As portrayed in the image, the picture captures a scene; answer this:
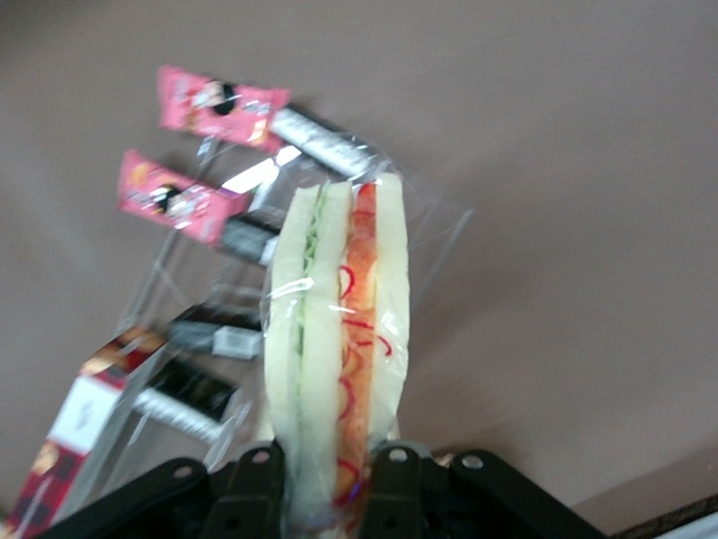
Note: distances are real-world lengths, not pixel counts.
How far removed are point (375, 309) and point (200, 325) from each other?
0.237m

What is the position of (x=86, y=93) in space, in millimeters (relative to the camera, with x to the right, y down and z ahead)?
(-292, -186, 451)

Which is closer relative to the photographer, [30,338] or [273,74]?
[273,74]

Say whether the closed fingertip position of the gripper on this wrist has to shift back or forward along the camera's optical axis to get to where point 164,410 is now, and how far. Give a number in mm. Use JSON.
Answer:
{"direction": "forward", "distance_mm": 204}

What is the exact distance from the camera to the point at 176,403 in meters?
0.361

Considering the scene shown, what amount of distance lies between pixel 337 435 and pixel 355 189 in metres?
0.116

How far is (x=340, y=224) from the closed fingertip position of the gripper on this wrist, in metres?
0.076

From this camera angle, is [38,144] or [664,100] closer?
[664,100]

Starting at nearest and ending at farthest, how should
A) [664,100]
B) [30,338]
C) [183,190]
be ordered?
[183,190], [664,100], [30,338]

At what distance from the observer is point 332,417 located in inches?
5.30

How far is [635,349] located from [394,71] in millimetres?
405

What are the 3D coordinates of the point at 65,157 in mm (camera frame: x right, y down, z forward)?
(-324, -122, 464)

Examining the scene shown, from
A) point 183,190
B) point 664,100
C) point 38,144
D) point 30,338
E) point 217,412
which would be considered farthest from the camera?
point 30,338

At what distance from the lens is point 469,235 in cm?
46.7

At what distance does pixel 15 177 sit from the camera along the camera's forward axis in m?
0.470

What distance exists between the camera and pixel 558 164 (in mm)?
449

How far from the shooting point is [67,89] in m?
0.451

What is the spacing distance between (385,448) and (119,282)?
1.544 ft

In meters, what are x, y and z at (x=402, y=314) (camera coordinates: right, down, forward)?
(0.013, 0.016, 0.152)

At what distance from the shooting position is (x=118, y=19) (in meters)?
0.437

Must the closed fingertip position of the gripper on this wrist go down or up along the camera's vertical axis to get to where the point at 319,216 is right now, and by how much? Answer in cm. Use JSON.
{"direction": "up", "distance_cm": 7.6}

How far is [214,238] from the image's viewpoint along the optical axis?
41.1cm

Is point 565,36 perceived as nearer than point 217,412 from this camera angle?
No

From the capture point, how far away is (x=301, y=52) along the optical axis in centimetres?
43.6

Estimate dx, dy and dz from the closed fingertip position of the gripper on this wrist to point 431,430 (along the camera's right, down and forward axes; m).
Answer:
(0.090, 0.137, 0.357)

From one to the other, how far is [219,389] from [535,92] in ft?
1.390

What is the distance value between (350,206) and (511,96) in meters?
0.331
